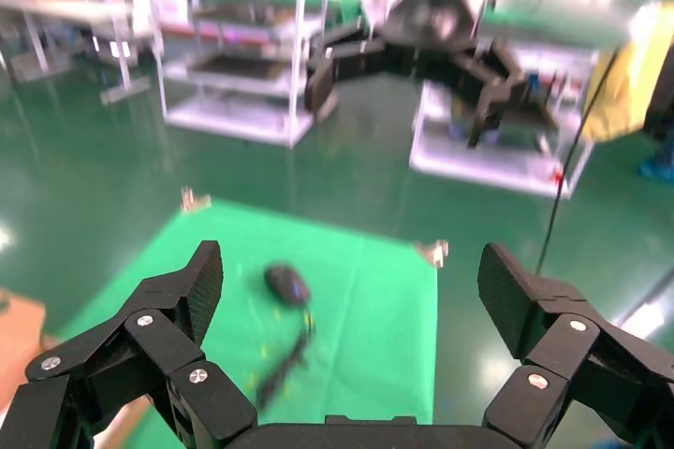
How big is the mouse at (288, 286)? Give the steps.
Physical span ≈ 9.4 cm
Edges: (271, 265), (305, 307)
Apparent span = √((305 - 271)² + (307 - 265)²) = 54 px
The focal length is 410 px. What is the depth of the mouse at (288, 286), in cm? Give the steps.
Depth = focal length × physical span / apparent span = 410 × 9.4 / 54 = 71.4 cm
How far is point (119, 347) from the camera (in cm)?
10.4
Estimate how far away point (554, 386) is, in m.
0.084
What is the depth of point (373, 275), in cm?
75.1
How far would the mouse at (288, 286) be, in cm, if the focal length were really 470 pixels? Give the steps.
Depth = focal length × physical span / apparent span = 470 × 9.4 / 54 = 81.8 cm
